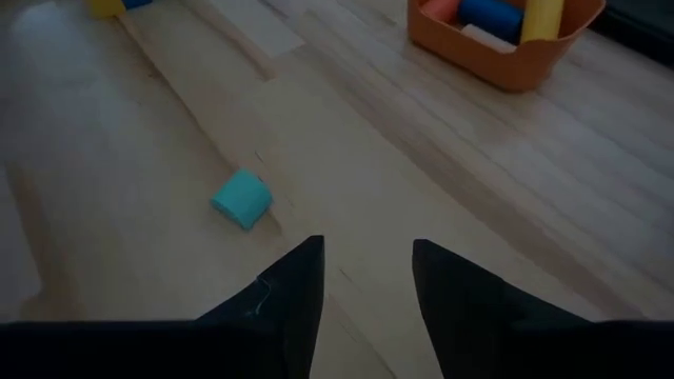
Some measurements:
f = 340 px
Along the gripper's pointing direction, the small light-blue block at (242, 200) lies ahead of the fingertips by 12 cm.
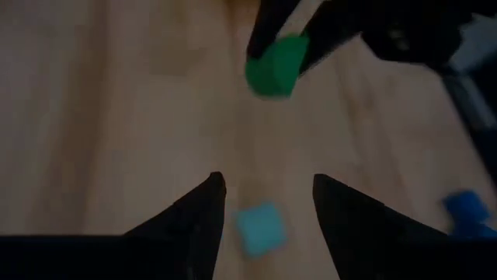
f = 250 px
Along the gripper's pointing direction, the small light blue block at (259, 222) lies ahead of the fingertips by 6 cm.
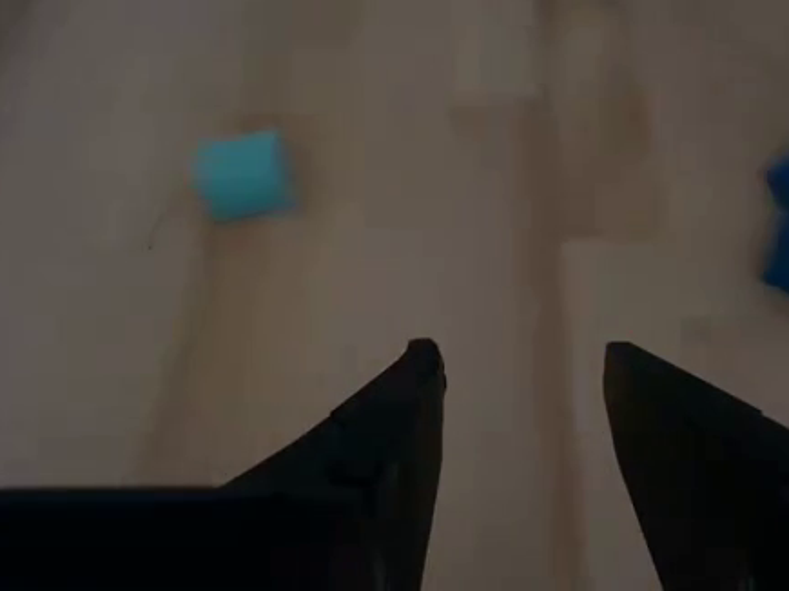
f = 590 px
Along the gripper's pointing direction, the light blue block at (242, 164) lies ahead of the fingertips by 13 cm.
